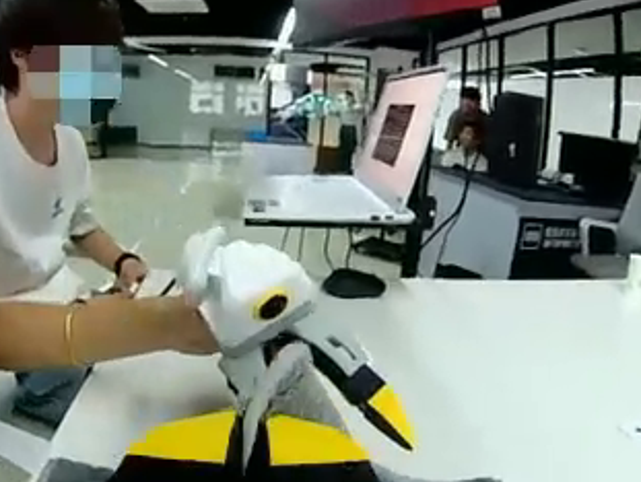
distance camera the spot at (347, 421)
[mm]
~392 mm
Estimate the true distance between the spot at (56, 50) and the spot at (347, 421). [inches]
~23.1 in
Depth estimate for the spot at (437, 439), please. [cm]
~37.3 cm
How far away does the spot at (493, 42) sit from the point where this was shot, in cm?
~486.2 cm
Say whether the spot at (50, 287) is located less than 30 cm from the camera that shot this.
No
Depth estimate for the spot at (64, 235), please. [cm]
~73.6 cm
